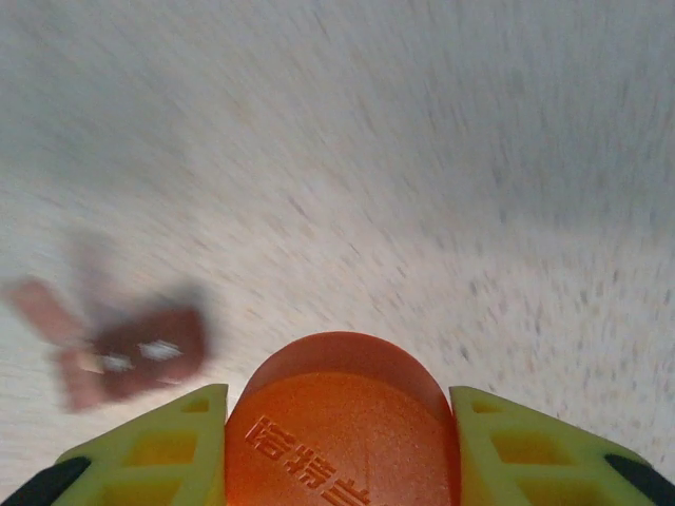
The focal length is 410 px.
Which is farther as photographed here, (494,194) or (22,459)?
(22,459)

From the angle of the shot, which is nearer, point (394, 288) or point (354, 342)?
point (354, 342)

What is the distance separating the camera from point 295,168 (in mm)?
217

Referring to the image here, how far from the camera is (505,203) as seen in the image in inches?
7.59

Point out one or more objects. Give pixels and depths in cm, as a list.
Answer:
- orange cap [342,427]: 7.0 cm

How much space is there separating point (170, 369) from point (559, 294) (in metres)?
0.192

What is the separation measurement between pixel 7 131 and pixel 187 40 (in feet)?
0.449

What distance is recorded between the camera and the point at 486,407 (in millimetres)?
79

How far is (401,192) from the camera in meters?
0.204

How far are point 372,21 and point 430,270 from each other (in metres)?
0.129

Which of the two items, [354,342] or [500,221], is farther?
[500,221]

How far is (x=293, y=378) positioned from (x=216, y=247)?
16.9 cm

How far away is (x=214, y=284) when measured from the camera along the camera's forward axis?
0.228 metres

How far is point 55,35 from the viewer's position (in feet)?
0.833

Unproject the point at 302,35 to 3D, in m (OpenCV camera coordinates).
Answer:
(-0.019, -0.117, 0.216)

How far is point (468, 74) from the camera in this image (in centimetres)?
19.7

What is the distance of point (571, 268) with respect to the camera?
0.610 feet

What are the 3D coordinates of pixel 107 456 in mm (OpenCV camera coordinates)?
(-35, 30, 62)
